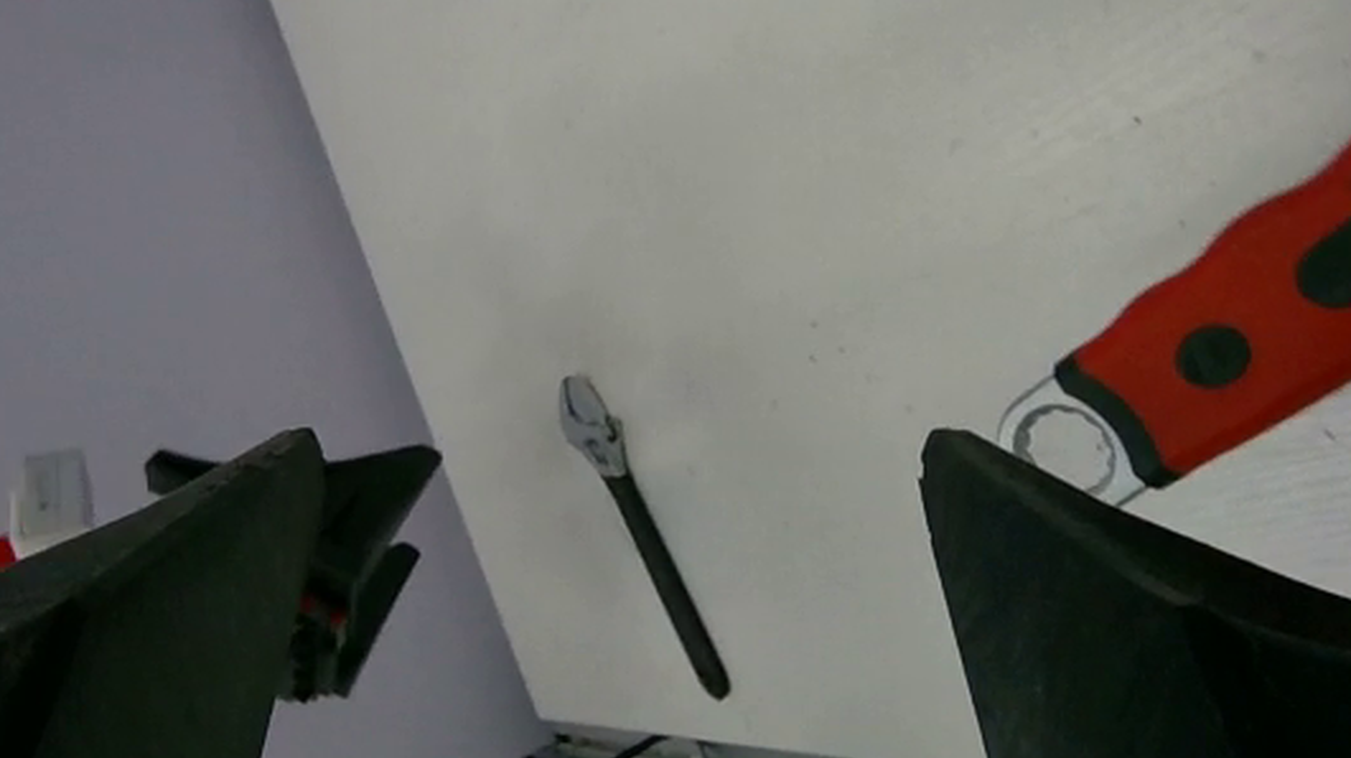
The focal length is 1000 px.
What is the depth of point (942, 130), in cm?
32.1
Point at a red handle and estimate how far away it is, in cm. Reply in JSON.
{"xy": [1309, 291], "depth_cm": 17.9}
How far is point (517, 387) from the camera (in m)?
0.644
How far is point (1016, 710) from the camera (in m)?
0.114
